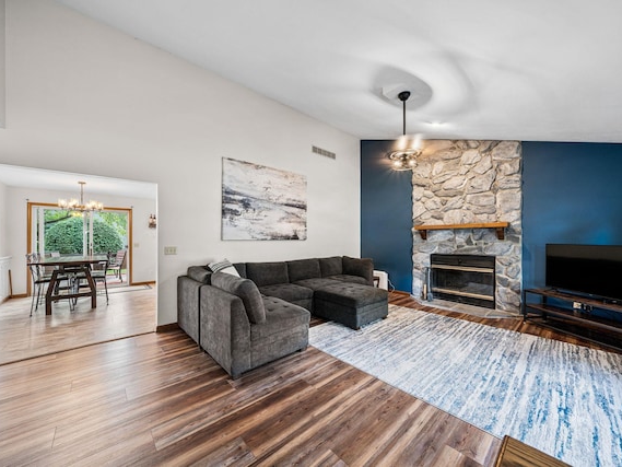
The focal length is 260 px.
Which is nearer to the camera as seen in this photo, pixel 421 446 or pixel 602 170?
pixel 421 446

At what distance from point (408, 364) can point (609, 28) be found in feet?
10.1

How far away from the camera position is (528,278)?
4.23m

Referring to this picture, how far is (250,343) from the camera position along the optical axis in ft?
7.69

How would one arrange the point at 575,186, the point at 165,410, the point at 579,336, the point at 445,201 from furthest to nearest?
the point at 445,201 → the point at 575,186 → the point at 579,336 → the point at 165,410

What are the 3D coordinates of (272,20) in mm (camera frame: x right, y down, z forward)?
(-397, -2196, 2654)

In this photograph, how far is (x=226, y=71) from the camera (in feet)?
12.3

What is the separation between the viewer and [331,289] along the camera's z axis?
3874mm

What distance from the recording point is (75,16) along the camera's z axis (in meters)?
2.80

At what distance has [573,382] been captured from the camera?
227cm

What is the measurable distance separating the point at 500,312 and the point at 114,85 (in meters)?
6.38

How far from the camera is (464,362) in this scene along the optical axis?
2.62m

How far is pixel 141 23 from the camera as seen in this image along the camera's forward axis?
2.94 m

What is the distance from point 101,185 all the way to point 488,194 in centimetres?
719

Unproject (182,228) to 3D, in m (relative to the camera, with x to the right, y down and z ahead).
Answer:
(-1.78, -0.08, 3.54)

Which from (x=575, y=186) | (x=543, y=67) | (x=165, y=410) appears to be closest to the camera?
(x=165, y=410)

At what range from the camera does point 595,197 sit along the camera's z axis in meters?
3.78

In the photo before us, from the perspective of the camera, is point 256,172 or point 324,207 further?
point 324,207

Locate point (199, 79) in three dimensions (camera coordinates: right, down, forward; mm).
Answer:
(-1594, -2200, 3668)

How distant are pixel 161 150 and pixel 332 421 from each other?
139 inches

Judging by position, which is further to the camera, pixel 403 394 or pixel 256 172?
pixel 256 172

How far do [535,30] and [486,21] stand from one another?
14.3 inches

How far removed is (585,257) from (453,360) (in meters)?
2.54
